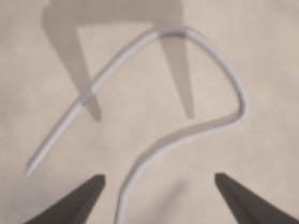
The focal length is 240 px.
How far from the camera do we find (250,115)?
0.17 meters

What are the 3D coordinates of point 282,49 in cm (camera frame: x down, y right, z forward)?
(-5.3, 11.1, 17.3)

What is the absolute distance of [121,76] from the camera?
0.570 feet

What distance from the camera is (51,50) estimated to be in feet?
0.58

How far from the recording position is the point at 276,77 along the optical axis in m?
0.17

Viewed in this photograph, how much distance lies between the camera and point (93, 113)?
17.2 cm

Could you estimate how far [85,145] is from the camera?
170 millimetres

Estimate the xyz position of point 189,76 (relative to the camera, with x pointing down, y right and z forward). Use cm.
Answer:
(-2.6, 2.9, 17.3)

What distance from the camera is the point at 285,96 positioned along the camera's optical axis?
0.17 m

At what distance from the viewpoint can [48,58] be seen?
17.7 centimetres

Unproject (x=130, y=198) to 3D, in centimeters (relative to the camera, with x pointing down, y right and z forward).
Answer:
(6.3, -1.5, 16.6)

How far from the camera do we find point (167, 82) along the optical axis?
17.3 centimetres
